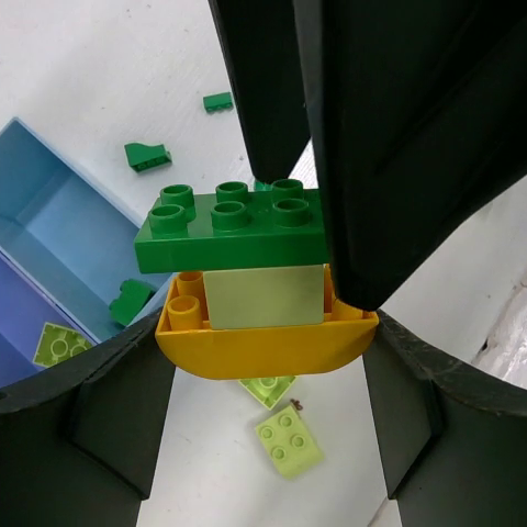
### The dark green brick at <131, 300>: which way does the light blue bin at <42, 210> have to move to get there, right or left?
right

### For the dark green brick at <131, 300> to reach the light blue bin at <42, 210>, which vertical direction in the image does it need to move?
up

